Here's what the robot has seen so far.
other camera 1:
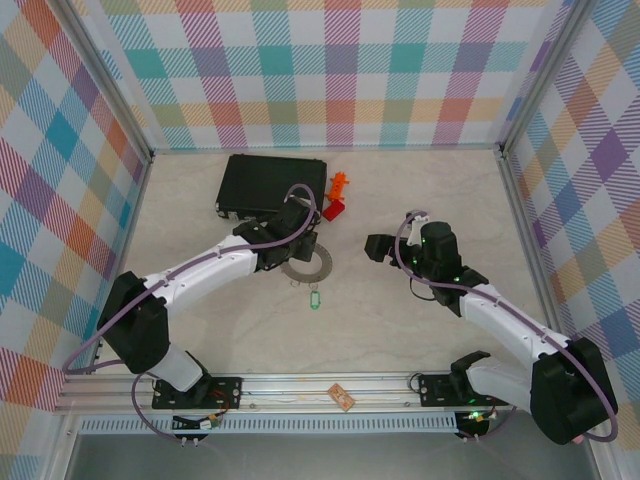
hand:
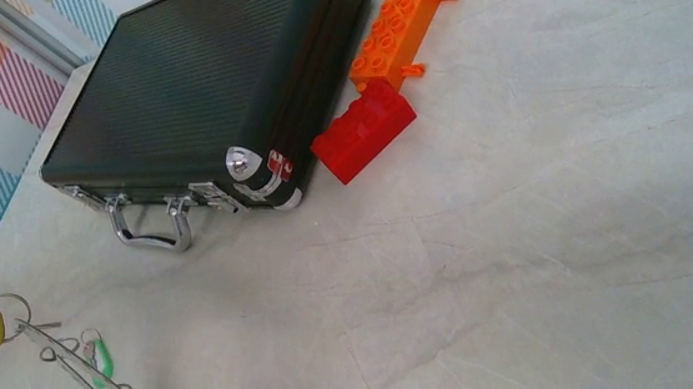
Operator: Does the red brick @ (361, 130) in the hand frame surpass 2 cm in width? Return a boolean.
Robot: True
